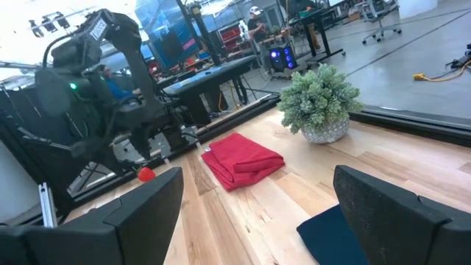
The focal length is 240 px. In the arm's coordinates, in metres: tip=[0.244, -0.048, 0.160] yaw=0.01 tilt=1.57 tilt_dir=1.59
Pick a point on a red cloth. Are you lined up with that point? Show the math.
Red cloth: at (246, 170)
Where the gripper would land if lowered vertically: below the image
Gap right in the image ≈ -0.051 m
Gap up in the image ≈ 0.311 m
Image right, in the arm's axes = (cos(yaw), sin(yaw)) = (cos(0.01), sin(0.01)) = (1.000, 0.010)
Image up, in the arm's axes = (-sin(yaw), cos(yaw)) = (-0.010, 1.000)
Move = gap right × image right + gap up × image up = -0.051 × (1.000, 0.010) + 0.311 × (-0.010, 1.000) = (-0.054, 0.310) m
New position = tip + move = (0.244, -0.048) + (-0.054, 0.310) = (0.190, 0.262) m
Length of the move = √((-0.054)² + 0.310²) = 0.315 m
Lined up (within 0.02 m)? 0.315 ≥ 0.02, so no
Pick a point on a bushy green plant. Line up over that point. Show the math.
Bushy green plant: at (318, 102)
Where the gripper would land if lowered vertically: below the image
Gap right in the image ≈ 0.107 m
Gap up in the image ≈ 0.301 m
Image right, in the arm's axes = (cos(yaw), sin(yaw)) = (cos(0.01), sin(0.01)) = (1.000, 0.010)
Image up, in the arm's axes = (-sin(yaw), cos(yaw)) = (-0.010, 1.000)
Move = gap right × image right + gap up × image up = 0.107 × (1.000, 0.010) + 0.301 × (-0.010, 1.000) = (0.104, 0.302) m
New position = tip + move = (0.244, -0.048) + (0.104, 0.302) = (0.348, 0.254) m
Length of the move = √(0.104² + 0.302²) = 0.319 m
Lined up before moving (within 0.02 m)? 0.319 ≥ 0.02, so no
